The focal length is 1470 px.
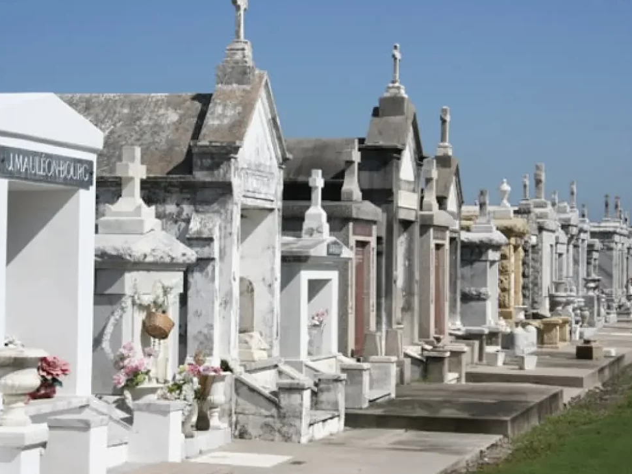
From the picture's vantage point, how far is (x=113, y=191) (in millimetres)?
16560

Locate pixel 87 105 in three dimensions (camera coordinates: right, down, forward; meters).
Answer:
(-2.75, -1.58, 17.66)

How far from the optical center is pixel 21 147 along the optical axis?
31.7ft

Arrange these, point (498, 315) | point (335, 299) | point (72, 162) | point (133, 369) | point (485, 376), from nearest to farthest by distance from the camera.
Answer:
point (72, 162)
point (133, 369)
point (335, 299)
point (485, 376)
point (498, 315)

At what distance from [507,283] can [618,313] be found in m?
23.5

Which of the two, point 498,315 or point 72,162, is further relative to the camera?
point 498,315

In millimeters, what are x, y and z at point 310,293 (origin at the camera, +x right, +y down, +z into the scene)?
(-78, 753, 19657)

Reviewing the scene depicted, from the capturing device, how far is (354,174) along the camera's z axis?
71.5 ft

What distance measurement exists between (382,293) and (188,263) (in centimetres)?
859

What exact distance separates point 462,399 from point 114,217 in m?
7.10

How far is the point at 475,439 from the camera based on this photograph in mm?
16787

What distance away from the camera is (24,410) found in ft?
30.5

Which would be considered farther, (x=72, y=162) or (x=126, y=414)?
(x=126, y=414)

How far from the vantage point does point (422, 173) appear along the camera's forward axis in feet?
83.4

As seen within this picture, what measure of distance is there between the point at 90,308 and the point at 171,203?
573cm

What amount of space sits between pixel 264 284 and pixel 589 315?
27893 mm

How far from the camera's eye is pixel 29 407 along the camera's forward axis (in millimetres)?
9972

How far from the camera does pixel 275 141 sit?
17.5 metres

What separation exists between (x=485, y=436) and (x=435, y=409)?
1507mm

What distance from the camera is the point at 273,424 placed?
15823 millimetres

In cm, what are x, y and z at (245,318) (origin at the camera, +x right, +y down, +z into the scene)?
(-85, 98, 1760)

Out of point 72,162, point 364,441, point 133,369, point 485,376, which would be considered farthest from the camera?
point 485,376

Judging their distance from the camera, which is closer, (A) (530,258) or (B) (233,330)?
(B) (233,330)
